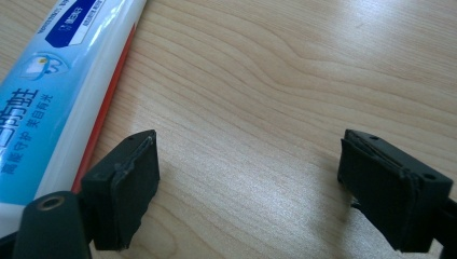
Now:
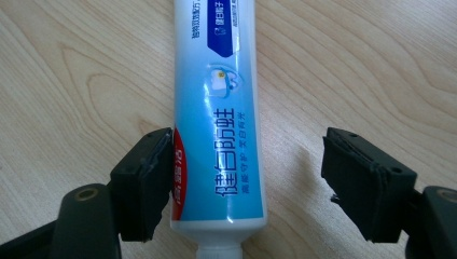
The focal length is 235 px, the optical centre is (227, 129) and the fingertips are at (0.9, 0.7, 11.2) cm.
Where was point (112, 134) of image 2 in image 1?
out of view
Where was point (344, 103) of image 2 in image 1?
[222, 82]
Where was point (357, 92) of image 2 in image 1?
[234, 72]
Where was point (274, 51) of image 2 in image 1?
[153, 51]
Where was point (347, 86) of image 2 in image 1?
[224, 69]
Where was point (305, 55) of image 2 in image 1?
[183, 50]
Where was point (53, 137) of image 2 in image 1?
out of view
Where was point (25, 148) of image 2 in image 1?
out of view
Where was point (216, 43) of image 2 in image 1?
[54, 36]
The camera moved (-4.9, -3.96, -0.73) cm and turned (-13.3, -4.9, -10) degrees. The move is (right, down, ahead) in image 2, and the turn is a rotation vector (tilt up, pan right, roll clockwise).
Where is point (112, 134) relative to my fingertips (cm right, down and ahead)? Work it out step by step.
In image 1: out of view, so can't triangulate
Depth: about 12.6 cm
Right of the camera = (x - centre x) * depth / focal length = (112 - 227) * 12.6 / 235 = -6.2 cm
Down from the camera = (y - centre y) * depth / focal length = (134 - 129) * 12.6 / 235 = 0.3 cm
Offset = (right, down, depth) - fingertips = (-6.2, 0.3, 12.6) - (0.9, 0.7, 11.2) = (-7.1, -0.4, 1.4) cm
Between the fingers? no
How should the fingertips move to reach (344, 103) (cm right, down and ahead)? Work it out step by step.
In image 1: (222, 82)
Lens distortion: small
With the camera's turn undone = (222, 82) rotated by (13.3, 4.9, 10) degrees = (256, 23)
Disparity in x = 256 - 344 = -88 px
Pixels from centre = 256 - 227 = 29 px
Depth = (focal length * move right - pixels from centre * move ahead) / disparity = (235 * (-4.9) - 29 * (-0.73)) / (-88) = (-1151.5 - (-21.17)) / (-88) = -1130.33 / (-88) = 12.8 cm
Right of the camera = (x - centre x) * depth / focal length = (344 - 227) * 12.8 / 235 = 6.4 cm
Down from the camera = (y - centre y) * depth / focal length = (103 - 129) * 12.8 / 235 = -1.4 cm
Offset = (right, down, depth) - fingertips = (6.4, -1.4, 12.8) - (0.9, 0.7, 11.2) = (5.5, -2.1, 1.6) cm
Between the fingers? no
